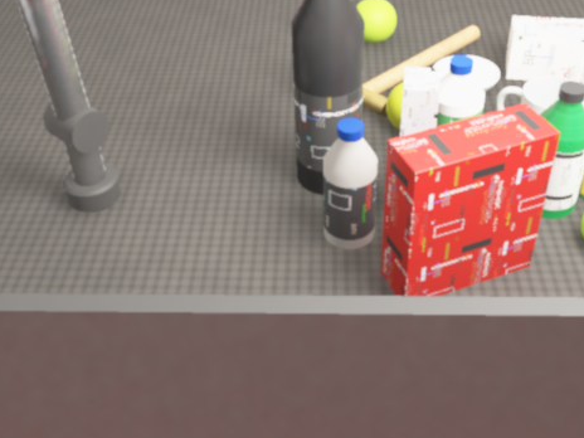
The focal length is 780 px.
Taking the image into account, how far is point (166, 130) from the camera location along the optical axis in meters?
1.174

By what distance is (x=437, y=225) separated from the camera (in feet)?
2.705

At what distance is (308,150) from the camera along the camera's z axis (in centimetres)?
100.7

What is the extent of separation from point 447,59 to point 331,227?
443 millimetres

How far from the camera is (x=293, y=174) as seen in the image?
1.083 m

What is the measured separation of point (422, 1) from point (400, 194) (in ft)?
2.510

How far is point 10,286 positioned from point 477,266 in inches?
21.83

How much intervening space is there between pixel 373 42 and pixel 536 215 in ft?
1.847

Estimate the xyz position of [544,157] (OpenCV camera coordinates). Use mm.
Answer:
(265, -64, 820)

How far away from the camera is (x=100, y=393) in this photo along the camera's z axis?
0.729 meters

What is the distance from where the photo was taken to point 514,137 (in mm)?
800

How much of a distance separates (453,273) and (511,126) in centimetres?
18.1

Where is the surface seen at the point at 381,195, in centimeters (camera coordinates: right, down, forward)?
(12.0, -3.1, 104.2)

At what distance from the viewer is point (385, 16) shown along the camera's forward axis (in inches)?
51.27

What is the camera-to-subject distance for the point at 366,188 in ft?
2.986

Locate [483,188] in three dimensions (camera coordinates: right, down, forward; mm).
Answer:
(200, -32, 814)

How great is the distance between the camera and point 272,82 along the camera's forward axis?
126.6 centimetres
